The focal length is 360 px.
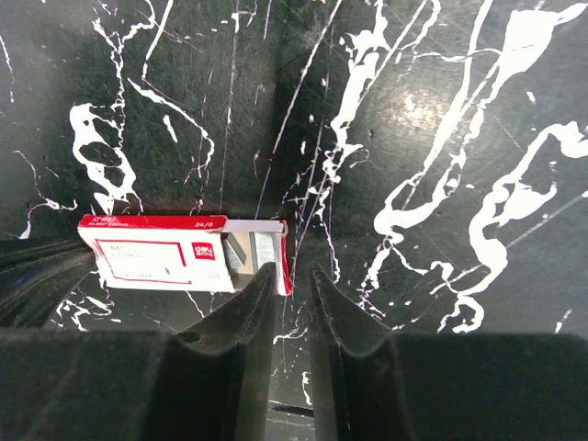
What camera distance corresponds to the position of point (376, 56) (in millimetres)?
116

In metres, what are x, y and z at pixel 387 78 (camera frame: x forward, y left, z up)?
(0.120, -0.031, 0.049)

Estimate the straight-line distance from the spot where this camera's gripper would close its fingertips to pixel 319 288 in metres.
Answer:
0.039

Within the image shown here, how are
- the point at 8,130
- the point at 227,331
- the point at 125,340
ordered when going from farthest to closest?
the point at 8,130, the point at 227,331, the point at 125,340

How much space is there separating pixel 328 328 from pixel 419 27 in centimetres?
9.4

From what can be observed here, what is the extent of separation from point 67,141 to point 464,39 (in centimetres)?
15.3

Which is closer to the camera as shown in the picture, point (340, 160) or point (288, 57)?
point (288, 57)

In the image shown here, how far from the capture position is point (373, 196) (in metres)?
0.148

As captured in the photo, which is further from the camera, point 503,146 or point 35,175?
point 35,175

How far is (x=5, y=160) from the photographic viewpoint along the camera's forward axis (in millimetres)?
157

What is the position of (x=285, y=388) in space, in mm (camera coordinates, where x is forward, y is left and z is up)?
(249, 6, -114)

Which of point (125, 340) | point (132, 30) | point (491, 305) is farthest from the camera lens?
point (491, 305)

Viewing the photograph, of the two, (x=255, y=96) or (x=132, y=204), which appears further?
(x=132, y=204)

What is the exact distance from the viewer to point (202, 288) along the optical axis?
0.176 metres

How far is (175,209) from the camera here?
6.44 inches

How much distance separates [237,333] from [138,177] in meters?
0.105

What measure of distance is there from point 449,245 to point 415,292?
3.3cm

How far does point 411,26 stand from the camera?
0.110 metres

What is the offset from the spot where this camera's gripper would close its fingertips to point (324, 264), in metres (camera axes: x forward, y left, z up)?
(0.025, -0.016, 0.000)

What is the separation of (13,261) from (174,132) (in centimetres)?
7.7

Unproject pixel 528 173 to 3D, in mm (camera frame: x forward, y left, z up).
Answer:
(135, -89, 19)

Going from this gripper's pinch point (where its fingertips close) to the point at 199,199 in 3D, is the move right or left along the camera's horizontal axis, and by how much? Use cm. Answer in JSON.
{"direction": "left", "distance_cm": 4.0}

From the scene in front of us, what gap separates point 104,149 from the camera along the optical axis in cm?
14.8

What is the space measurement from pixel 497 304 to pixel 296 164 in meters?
0.125

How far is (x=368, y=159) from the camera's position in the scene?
139mm

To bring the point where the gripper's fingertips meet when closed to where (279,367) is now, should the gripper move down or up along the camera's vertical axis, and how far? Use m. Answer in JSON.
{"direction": "down", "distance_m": 0.073}

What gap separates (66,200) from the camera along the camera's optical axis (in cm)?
16.7
